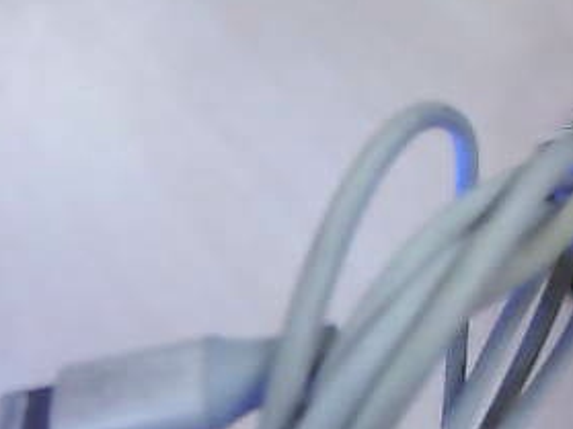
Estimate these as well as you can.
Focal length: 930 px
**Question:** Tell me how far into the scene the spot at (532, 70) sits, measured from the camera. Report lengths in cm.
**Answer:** I'd estimate 50.0 centimetres.

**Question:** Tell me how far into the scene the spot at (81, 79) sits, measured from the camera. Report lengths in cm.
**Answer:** I'd estimate 47.3 centimetres.

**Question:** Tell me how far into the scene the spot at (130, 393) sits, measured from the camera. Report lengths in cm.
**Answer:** I'd estimate 9.0 centimetres.

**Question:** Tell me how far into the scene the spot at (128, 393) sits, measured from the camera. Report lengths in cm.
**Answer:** I'd estimate 9.0 centimetres.

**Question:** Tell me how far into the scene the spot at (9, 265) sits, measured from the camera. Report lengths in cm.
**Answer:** I'd estimate 42.2 centimetres.

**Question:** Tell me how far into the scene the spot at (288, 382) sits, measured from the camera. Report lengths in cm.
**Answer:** I'd estimate 8.8 centimetres.

